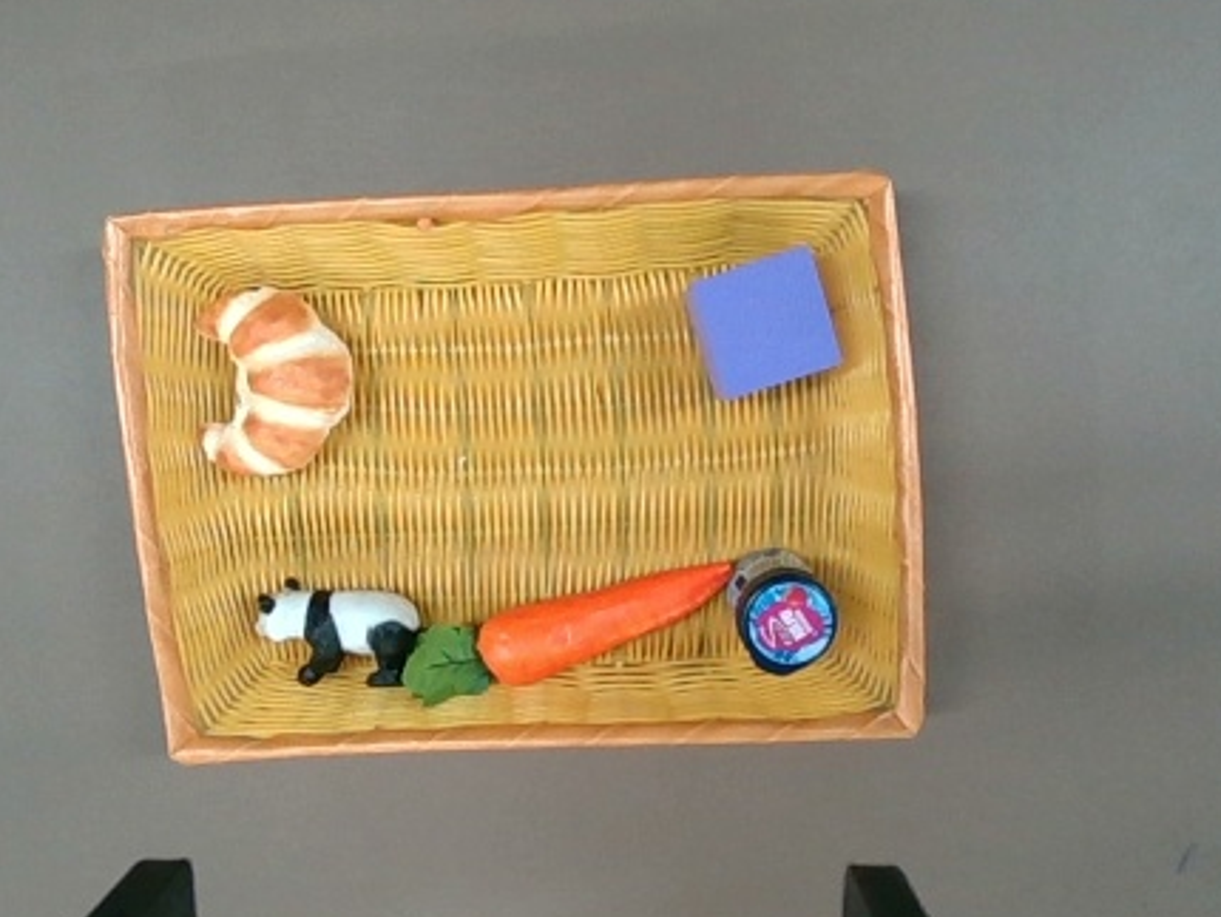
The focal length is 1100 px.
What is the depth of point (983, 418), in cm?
60.2
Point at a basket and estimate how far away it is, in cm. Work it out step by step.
Pixel: (538, 444)
Edge pixels: (131, 495), (916, 450)
Apparent span = √((916 - 131)² + (495 - 450)²) = 786 px
True span ≈ 39.6 cm
Depth = focal length × true span / apparent span = 1100 × 39.6 / 786 = 55.4 cm
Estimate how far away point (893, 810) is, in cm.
62.7
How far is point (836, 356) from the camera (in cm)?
53.7
